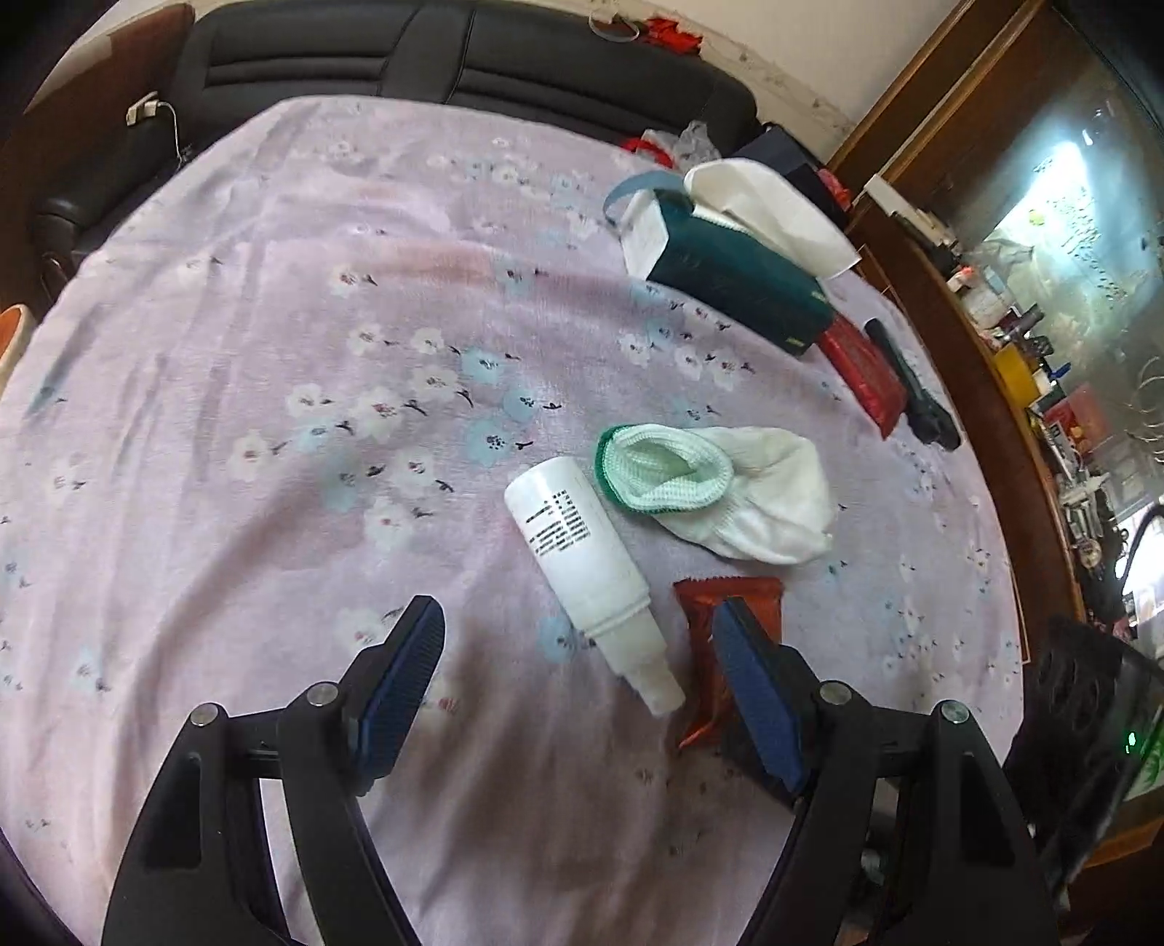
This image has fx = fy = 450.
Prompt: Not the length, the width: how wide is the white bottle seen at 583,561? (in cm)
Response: 2.9

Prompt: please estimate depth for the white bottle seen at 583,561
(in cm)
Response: 14.6

